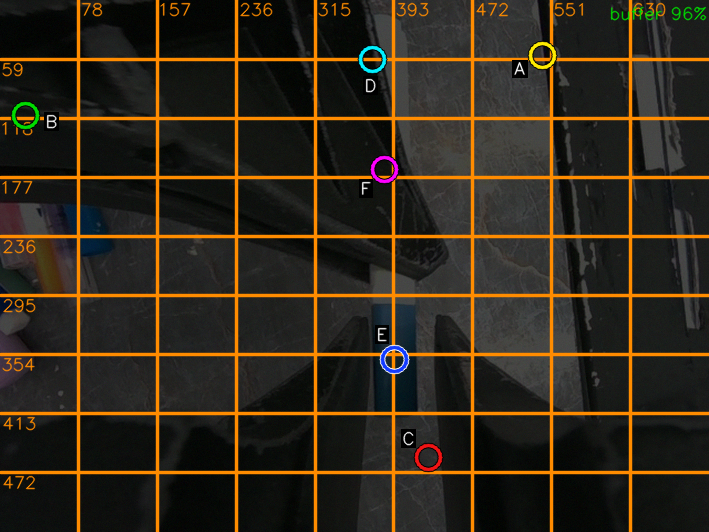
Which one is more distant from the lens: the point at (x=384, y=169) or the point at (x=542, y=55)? point at (x=542, y=55)
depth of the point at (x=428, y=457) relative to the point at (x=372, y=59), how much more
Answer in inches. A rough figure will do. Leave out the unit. 6
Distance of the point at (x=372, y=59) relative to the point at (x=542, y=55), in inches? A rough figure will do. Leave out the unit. 8
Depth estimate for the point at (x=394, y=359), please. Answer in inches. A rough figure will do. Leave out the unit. 5
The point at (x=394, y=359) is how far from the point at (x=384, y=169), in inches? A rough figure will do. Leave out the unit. 2
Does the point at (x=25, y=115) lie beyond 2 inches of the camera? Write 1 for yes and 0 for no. 1
